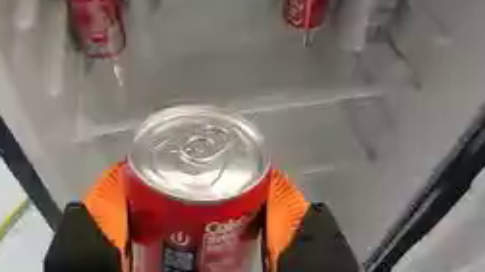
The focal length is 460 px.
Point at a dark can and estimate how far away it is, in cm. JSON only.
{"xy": [95, 20], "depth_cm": 52.3}
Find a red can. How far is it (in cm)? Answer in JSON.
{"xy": [199, 168], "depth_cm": 13.1}
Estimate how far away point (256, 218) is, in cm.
13.7
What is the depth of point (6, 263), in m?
0.804
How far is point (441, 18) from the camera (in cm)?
46.4
